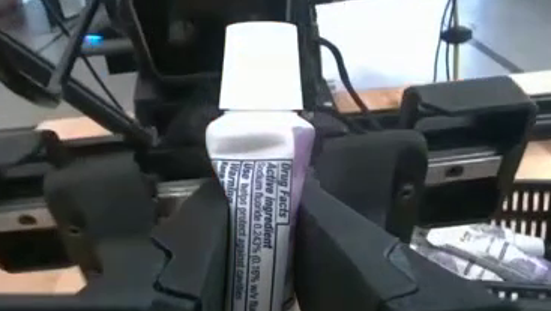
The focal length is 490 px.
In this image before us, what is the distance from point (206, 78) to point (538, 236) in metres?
0.34

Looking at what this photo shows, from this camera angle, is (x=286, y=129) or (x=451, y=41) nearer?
(x=286, y=129)

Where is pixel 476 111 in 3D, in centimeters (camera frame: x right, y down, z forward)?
(5.7, -1.3, 14.5)

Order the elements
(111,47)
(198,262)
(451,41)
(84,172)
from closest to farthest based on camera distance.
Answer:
(198,262) < (84,172) < (111,47) < (451,41)

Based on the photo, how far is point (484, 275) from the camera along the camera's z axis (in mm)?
338

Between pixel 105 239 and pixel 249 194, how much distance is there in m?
0.07

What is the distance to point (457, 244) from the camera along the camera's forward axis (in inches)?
14.15

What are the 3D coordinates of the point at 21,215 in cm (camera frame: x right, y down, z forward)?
(-8.4, 2.0, 15.4)

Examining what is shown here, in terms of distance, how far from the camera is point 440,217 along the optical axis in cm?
18.5

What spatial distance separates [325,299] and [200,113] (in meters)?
0.09

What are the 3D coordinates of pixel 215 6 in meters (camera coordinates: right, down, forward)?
(-0.017, -0.041, 0.131)

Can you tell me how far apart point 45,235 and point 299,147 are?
12.0 cm

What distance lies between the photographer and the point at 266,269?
0.295 ft

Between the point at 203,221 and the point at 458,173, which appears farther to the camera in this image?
the point at 458,173

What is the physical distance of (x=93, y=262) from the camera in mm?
147

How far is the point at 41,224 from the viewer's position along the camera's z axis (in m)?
0.16

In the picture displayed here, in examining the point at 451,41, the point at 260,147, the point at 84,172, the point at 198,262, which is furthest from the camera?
the point at 451,41

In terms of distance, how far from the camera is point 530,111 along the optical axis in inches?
5.80

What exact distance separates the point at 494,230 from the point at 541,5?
4.16 m

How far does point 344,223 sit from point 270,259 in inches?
0.60

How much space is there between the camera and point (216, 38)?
0.14 metres

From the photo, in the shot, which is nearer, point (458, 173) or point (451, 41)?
point (458, 173)

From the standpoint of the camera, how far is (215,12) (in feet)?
0.43
